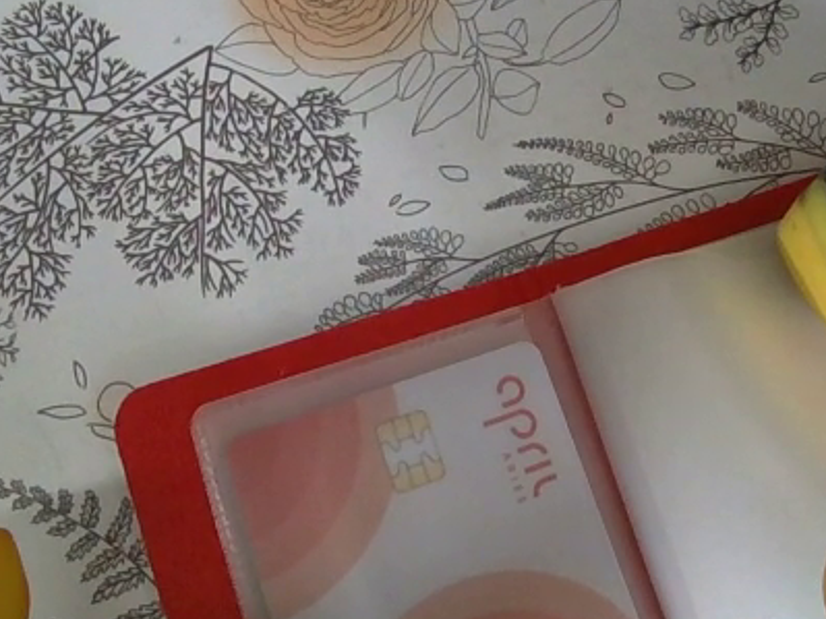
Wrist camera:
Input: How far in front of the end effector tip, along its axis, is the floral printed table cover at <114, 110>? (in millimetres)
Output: 78mm
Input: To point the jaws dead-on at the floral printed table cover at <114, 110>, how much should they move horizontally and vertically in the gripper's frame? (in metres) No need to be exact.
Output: 0.06m to the left and 0.03m up
